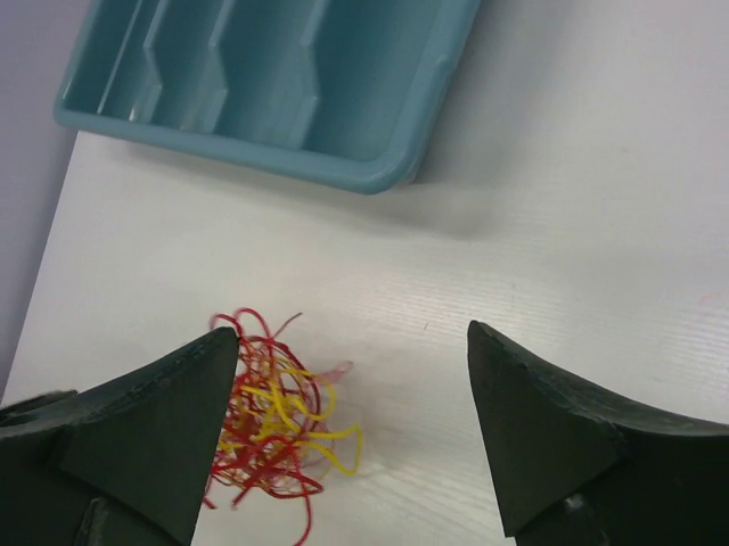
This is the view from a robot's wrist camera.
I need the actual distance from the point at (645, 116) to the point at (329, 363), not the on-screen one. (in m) Close to 0.278 m.
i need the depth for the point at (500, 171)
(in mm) 320 mm.
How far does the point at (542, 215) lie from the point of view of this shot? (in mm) Approximately 298 mm.
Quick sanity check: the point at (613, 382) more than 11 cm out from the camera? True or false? true
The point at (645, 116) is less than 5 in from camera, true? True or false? false
